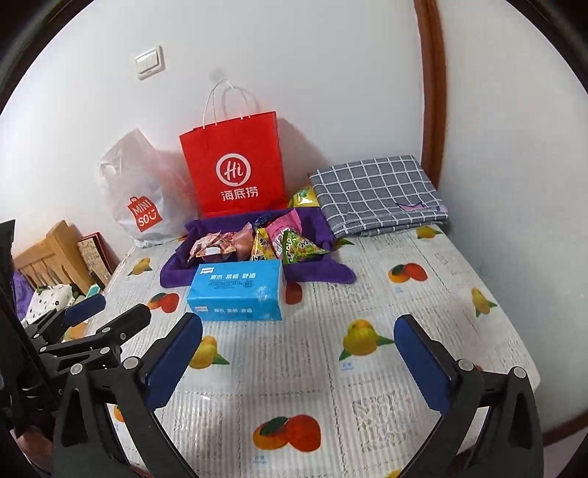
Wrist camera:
Prompt: Now find how far the spot at pixel (106,286) is from the spot at pixel (366,304).
A. 64.0 cm
B. 36.1 cm
Response: A

Prompt: Which is farther out, the spot at pixel (402,181) or the spot at pixel (366,304)?
A. the spot at pixel (402,181)
B. the spot at pixel (366,304)
Response: A

Prompt: How far does the camera sit from the spot at pixel (106,286)?
A. 66.3 cm
B. 100.0 cm
C. 43.9 cm
Response: C

Prompt: I want to know how far the spot at pixel (472,167) is from the camera.
A. 86.8 cm
B. 168.6 cm
C. 44.7 cm
Response: C

